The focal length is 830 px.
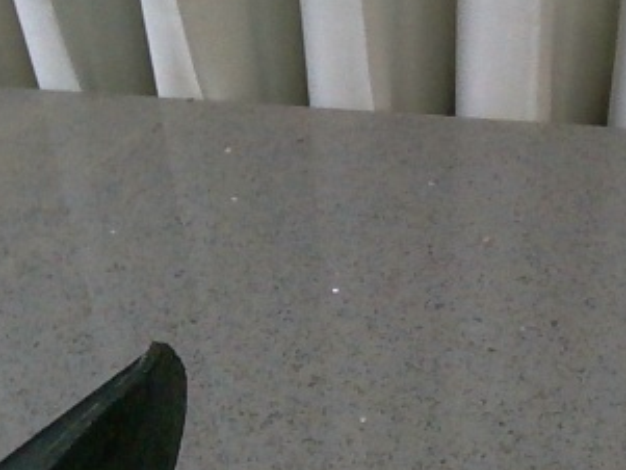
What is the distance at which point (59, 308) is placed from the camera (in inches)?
20.12

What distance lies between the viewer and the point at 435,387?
16.79 inches

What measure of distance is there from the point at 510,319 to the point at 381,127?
0.857 feet

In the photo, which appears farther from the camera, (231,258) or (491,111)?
(491,111)

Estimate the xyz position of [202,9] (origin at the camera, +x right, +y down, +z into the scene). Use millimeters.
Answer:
(-88, -185, 691)

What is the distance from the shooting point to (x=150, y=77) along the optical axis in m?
0.778

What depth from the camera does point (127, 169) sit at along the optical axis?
2.132 ft

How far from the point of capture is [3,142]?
0.706m

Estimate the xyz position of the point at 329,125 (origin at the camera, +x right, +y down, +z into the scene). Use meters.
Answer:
(0.015, -0.091, 0.692)

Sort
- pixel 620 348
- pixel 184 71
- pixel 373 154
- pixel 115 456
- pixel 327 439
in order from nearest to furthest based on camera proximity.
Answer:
pixel 115 456 → pixel 327 439 → pixel 620 348 → pixel 373 154 → pixel 184 71

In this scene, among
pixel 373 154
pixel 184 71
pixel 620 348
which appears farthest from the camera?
pixel 184 71

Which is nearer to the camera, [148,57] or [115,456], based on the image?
[115,456]

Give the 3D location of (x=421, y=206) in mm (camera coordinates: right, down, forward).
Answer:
(76, -20, 576)

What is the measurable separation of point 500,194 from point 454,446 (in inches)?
9.38

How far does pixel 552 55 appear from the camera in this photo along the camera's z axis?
0.647 m

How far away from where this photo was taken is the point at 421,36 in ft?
2.277

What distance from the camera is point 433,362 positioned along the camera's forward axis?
44.3cm

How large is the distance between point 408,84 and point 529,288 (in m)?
0.285

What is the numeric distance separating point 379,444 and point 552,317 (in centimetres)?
13.4

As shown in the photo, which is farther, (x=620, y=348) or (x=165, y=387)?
(x=620, y=348)

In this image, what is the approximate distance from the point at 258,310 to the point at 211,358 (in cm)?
4.5

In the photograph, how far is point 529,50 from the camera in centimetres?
63.8

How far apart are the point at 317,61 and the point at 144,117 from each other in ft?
0.504
